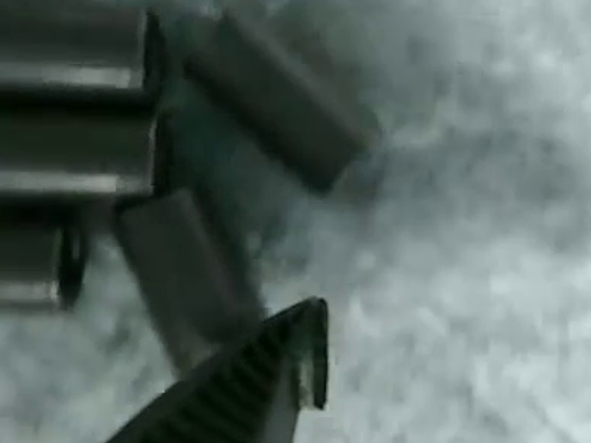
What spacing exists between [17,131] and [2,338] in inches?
1.59

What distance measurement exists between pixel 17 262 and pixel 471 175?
3.29 inches

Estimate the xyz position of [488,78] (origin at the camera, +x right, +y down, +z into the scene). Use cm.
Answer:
(3.8, -2.9, 13.3)

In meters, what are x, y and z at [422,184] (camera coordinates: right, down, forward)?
(0.025, -0.007, 0.135)

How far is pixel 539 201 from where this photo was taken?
136mm

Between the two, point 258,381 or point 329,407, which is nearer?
point 258,381

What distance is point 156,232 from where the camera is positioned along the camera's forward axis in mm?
121

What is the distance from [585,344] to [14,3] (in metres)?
0.124

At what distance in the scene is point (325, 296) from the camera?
0.136 metres

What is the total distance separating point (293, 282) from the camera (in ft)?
0.445

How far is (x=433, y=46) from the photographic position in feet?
0.434

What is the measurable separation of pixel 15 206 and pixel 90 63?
2.8 cm

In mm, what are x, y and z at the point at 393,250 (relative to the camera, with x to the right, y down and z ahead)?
(19, 6, 136)

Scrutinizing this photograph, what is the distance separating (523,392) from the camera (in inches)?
5.47

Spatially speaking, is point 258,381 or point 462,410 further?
point 462,410

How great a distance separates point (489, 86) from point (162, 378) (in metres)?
0.085

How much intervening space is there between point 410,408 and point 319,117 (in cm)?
6.2

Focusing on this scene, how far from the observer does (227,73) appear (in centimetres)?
11.9

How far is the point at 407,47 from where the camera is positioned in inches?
5.20

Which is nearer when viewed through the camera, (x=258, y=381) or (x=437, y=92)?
(x=258, y=381)

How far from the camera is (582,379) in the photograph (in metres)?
0.139
